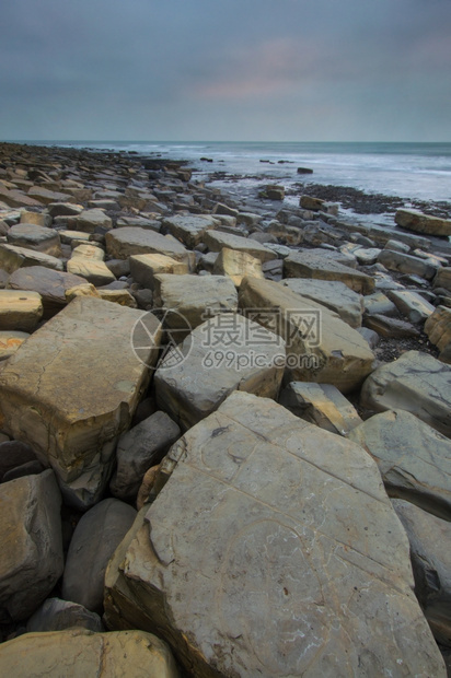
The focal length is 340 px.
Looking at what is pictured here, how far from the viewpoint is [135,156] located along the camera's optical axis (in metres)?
28.9

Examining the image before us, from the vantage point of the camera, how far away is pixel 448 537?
4.22 feet

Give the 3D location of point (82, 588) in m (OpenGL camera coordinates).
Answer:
(-0.49, -0.86, -1.18)

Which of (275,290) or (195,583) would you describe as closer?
(195,583)

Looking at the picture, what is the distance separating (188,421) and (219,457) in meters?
0.42

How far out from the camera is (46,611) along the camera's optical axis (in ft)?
3.62

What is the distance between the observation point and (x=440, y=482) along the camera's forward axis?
1.52 metres

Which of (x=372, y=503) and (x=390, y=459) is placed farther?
(x=390, y=459)

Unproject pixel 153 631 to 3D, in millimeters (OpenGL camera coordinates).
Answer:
(-203, -830, -975)

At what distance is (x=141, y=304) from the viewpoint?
2865 mm

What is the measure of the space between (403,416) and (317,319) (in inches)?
35.6

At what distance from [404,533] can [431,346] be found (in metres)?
2.55

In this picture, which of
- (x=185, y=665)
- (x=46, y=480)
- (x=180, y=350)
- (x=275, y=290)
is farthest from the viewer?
(x=275, y=290)

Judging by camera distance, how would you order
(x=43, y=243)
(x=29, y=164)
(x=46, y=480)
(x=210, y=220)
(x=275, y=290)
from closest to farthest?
(x=46, y=480) < (x=275, y=290) < (x=43, y=243) < (x=210, y=220) < (x=29, y=164)

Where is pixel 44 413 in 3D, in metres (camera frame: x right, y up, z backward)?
(-0.74, -0.31, -1.41)

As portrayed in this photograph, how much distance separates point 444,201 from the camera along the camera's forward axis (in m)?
12.2

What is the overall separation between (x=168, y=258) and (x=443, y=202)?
12.5 metres

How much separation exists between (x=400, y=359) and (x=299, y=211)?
8023mm

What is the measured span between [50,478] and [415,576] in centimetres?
142

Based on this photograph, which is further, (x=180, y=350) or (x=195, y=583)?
(x=180, y=350)

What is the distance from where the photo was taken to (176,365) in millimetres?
1808

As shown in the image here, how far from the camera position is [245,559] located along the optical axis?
3.28ft

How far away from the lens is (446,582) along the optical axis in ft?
3.79
